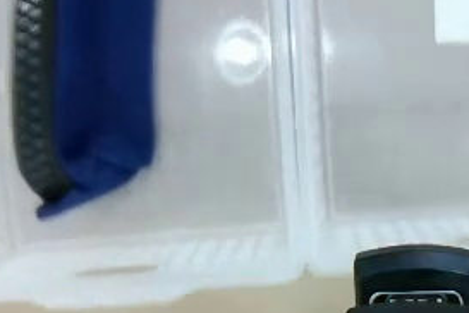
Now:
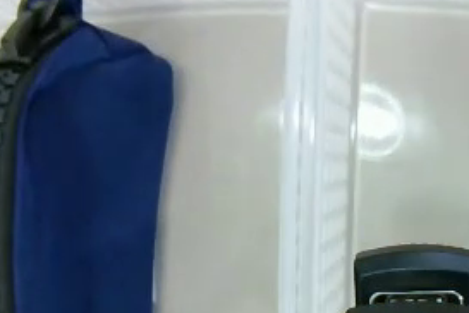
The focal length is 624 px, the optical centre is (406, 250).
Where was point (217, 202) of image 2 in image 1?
out of view
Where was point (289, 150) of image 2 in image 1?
out of view
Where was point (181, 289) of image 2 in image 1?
[176, 46]
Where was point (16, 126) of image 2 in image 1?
out of view
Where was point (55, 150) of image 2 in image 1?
out of view
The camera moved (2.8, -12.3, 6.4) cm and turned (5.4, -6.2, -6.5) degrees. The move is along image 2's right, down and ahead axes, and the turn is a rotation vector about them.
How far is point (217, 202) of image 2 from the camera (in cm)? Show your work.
Match in image 1: out of view, so can't triangulate
Depth ≈ 30.0 cm
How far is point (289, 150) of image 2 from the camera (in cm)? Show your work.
Match in image 1: out of view, so can't triangulate
Depth ≈ 22.5 cm
